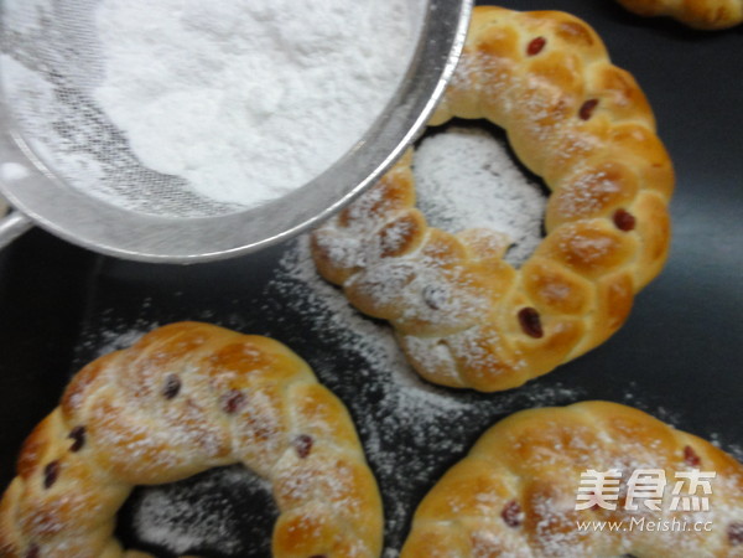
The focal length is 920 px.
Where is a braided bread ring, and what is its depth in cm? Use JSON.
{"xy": [583, 215], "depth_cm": 29.9}
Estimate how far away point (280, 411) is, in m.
0.291
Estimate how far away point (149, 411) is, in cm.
29.3
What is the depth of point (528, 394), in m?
0.309
